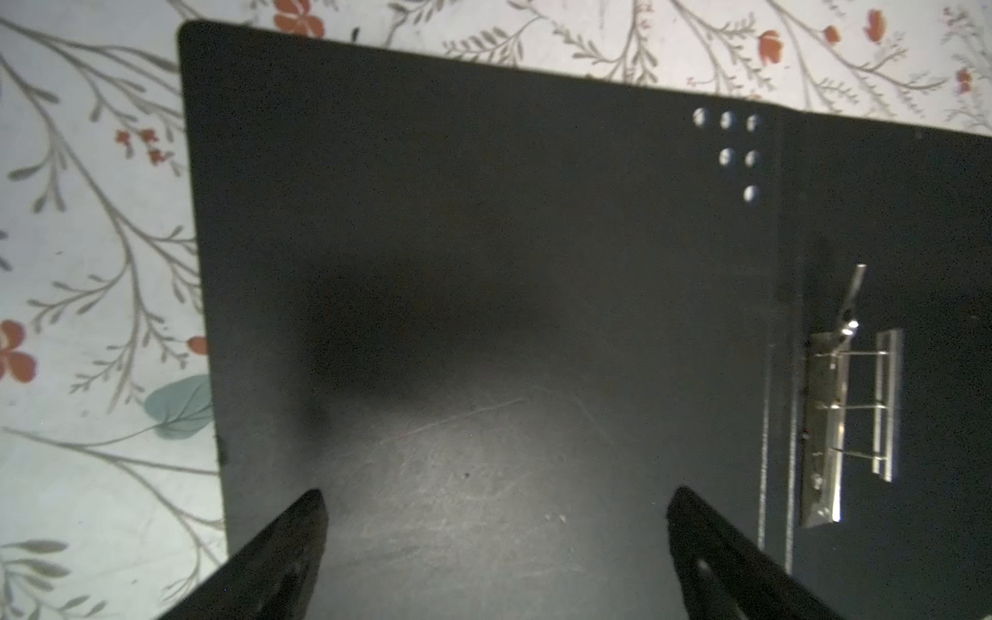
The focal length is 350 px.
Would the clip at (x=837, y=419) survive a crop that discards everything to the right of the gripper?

no

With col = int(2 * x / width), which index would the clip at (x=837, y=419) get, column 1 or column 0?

column 1

